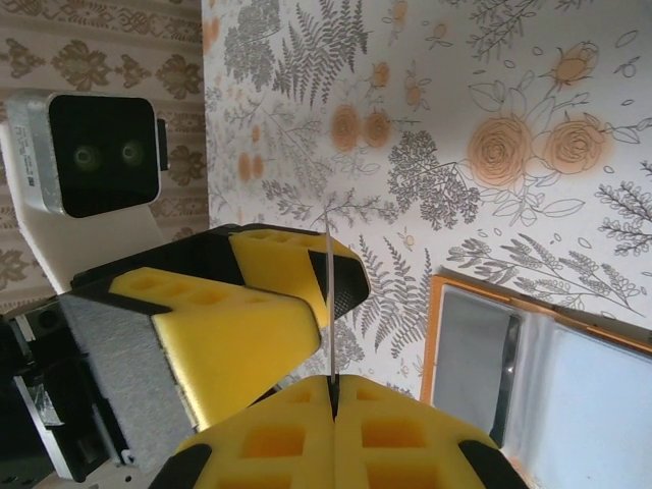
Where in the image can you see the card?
(331,295)

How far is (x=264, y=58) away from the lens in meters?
0.441

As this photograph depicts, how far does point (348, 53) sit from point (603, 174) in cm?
21.8

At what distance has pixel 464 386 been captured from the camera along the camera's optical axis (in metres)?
0.257

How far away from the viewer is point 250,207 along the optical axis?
20.48 inches

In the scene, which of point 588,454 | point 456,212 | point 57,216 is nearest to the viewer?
point 57,216

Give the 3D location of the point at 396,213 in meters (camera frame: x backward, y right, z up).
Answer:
(-0.304, 0.052, 0.023)

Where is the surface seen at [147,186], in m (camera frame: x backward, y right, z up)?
(-0.162, -0.074, 0.023)

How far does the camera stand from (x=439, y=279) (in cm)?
26.9

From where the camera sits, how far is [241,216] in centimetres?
54.6

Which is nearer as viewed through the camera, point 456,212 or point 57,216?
point 57,216

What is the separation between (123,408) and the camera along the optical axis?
0.115 metres

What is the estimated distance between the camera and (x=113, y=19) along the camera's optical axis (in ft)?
1.869

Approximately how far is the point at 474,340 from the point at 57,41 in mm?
642

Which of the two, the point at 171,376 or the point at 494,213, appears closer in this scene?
the point at 171,376

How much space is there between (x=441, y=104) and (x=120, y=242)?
0.206 metres

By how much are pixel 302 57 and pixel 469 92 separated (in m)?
0.199

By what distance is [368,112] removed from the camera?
31.5 cm
